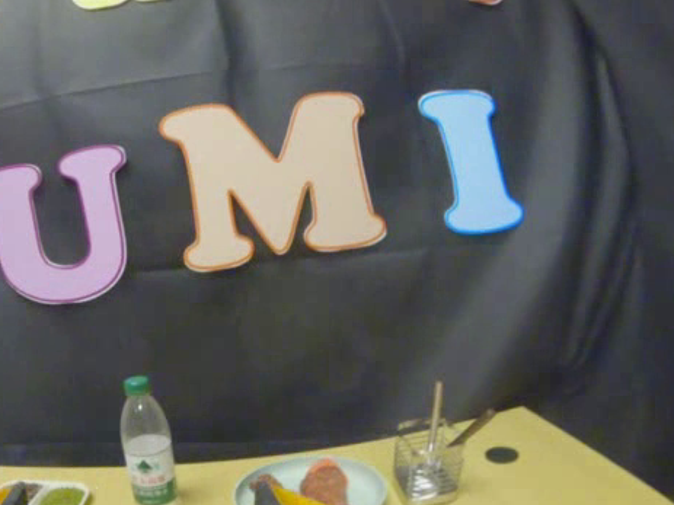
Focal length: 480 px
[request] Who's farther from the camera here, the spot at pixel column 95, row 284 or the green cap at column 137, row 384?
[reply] The spot at pixel column 95, row 284 is the farther one.
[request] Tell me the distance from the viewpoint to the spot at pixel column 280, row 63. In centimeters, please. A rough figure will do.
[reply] Looks like 85 centimeters.
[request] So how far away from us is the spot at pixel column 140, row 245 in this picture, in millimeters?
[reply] About 784 millimeters.
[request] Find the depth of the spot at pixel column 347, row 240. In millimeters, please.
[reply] Roughly 866 millimeters from the viewpoint.
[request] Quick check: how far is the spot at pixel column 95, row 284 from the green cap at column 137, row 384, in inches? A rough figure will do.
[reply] It's about 14 inches.
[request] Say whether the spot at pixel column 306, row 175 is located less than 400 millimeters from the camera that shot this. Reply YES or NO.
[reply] NO.
